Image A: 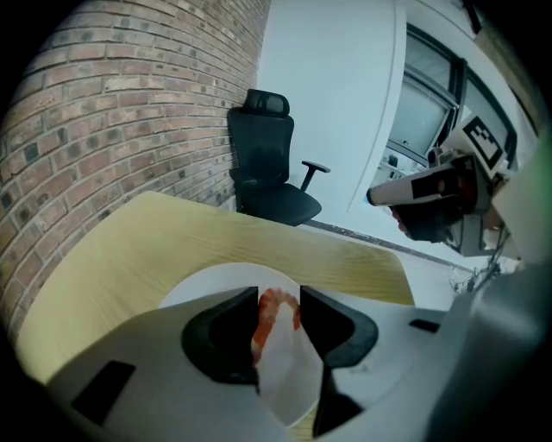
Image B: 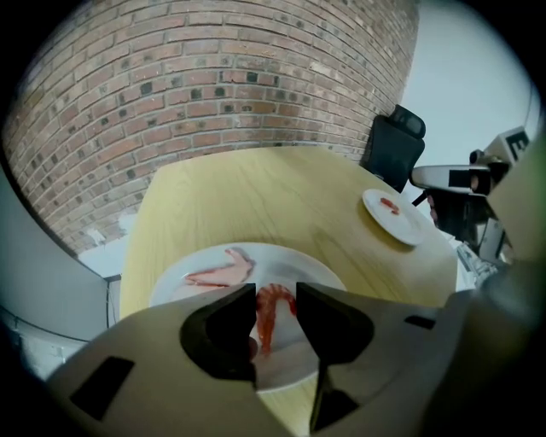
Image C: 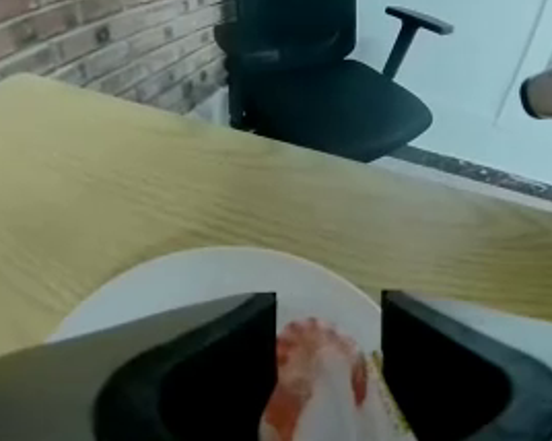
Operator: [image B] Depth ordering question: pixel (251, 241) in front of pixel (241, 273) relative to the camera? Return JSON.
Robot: {"answer": false}
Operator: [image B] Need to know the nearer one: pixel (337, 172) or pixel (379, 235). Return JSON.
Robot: {"answer": "pixel (379, 235)"}
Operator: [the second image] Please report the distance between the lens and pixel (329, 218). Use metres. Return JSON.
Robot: {"answer_m": 0.189}
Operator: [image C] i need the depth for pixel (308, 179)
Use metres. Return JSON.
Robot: {"answer_m": 0.197}
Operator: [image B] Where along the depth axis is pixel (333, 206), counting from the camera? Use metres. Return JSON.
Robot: {"answer_m": 0.212}
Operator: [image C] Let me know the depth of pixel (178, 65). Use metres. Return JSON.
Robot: {"answer_m": 0.803}
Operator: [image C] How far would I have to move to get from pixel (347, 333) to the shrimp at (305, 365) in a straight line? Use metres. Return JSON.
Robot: {"answer_m": 0.021}
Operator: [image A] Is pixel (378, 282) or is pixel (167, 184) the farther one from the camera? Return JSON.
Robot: {"answer": "pixel (167, 184)"}
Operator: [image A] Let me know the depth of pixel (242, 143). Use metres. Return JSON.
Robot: {"answer_m": 0.771}
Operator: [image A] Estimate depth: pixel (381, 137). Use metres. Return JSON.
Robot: {"answer_m": 0.782}
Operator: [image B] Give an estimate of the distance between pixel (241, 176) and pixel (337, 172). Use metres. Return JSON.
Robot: {"answer_m": 0.248}
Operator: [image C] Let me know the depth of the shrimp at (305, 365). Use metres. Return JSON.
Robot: {"answer_m": 0.124}
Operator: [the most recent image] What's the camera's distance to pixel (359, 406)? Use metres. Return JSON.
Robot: {"answer_m": 0.112}
